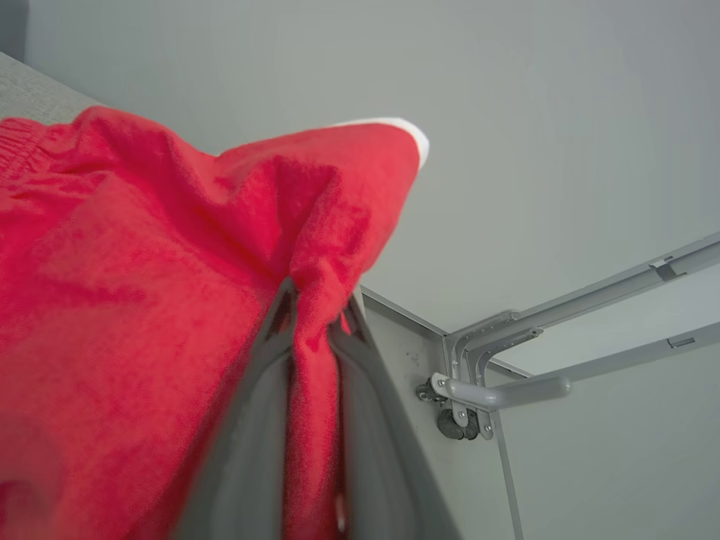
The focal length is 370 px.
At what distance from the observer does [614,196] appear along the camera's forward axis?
1.919 feet

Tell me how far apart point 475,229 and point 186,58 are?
1.723 feet

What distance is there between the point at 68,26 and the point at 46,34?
3.3 centimetres

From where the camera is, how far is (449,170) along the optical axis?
0.581 meters

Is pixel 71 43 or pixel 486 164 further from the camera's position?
pixel 486 164

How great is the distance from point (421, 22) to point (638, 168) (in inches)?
14.40

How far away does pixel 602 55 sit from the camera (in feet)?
1.423

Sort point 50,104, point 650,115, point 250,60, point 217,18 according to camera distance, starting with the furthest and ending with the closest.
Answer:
1. point 650,115
2. point 250,60
3. point 217,18
4. point 50,104

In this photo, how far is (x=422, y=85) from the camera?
47.4 centimetres

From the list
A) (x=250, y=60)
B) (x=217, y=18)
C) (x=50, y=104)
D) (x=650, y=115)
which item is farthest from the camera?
(x=650, y=115)

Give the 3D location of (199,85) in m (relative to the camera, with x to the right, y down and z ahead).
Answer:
(-0.209, -0.241, 0.452)

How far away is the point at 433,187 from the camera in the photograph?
1.990ft

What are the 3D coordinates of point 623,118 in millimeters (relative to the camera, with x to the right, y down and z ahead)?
(330, -191, 487)

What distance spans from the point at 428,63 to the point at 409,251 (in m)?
0.350

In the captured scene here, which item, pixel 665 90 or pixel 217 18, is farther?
pixel 665 90

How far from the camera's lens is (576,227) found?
0.646 metres

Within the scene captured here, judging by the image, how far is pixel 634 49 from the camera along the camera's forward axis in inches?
16.70

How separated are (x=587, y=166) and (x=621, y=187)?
7.0 centimetres

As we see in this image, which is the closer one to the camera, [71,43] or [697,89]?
[71,43]

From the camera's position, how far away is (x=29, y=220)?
0.451ft

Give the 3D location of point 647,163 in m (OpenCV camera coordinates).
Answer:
(0.390, -0.145, 0.532)

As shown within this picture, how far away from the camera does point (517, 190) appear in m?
0.606

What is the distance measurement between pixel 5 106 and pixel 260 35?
313 mm
